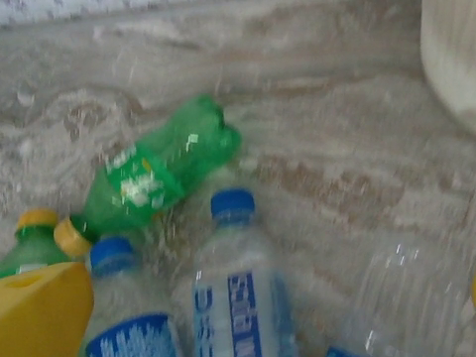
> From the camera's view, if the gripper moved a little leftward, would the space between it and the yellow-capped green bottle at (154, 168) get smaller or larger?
smaller
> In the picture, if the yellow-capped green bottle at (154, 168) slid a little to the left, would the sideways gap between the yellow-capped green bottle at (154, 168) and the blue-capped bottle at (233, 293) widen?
yes
